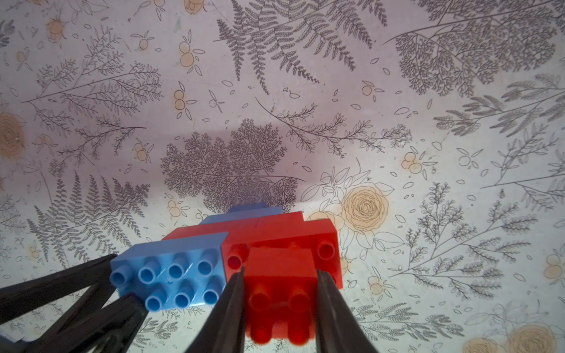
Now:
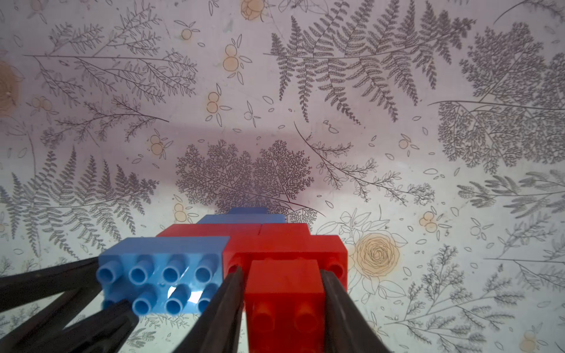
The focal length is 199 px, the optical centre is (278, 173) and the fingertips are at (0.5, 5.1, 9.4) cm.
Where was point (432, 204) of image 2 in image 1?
[411, 144]
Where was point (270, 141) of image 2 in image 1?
[238, 122]
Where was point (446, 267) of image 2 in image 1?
[441, 205]
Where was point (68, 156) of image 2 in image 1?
[73, 180]
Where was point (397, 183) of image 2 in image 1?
[369, 132]
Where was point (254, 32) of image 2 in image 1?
[201, 23]
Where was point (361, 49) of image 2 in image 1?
[303, 8]
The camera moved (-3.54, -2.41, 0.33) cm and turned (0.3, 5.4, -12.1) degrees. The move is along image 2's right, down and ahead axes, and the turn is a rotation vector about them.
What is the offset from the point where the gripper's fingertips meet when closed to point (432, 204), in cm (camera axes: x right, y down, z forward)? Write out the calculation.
Match in image 1: (411, 144)
Lens distortion: small
With the camera's turn undone = (411, 144) rotated by (-0.3, -5.4, 12.1) degrees = (388, 172)
Parallax in x = 388 - 432 = -44 px
Pixels from centre = 388 - 278 = 110 px
Depth = (focal length × move right - pixels from centre × move ahead) / parallax = (199 × (-3.54) - 110 × 0.33) / (-44) = (-704.46 - 36.3) / (-44) = -740.76 / (-44) = 16.8 cm
Right of the camera = (x - centre x) × depth / focal length = (432 - 278) × 16.8 / 199 = 13.0 cm
Down from the camera = (y - centre y) × depth / focal length = (204 - 173) × 16.8 / 199 = 2.6 cm
Offset = (right, down, depth) - fingertips = (13.0, 2.6, 16.8) - (0.5, 5.1, 9.4) = (12.5, -2.5, 7.4) cm
If I closed now, would that point be between the fingertips? no
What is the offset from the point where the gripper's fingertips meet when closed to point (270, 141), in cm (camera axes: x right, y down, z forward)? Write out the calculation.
Match in image 1: (238, 122)
Lens distortion: small
With the camera's turn undone = (238, 122) rotated by (-0.3, -5.4, 12.1) degrees = (230, 113)
Parallax in x = 230 - 270 = -40 px
Pixels from centre = 230 - 278 = -48 px
Depth = (focal length × move right - pixels from centre × move ahead) / parallax = (199 × (-3.54) - (-48) × 0.33) / (-40) = (-704.46 - (-15.84)) / (-40) = -688.62 / (-40) = 17.2 cm
Right of the camera ≈ -0.7 cm
Down from the camera ≈ -2.6 cm
Offset = (right, down, depth) - fingertips = (-0.7, -2.6, 17.2) - (0.5, 5.1, 9.4) = (-1.2, -7.7, 7.8) cm
If I closed now, would that point be between the fingertips? no
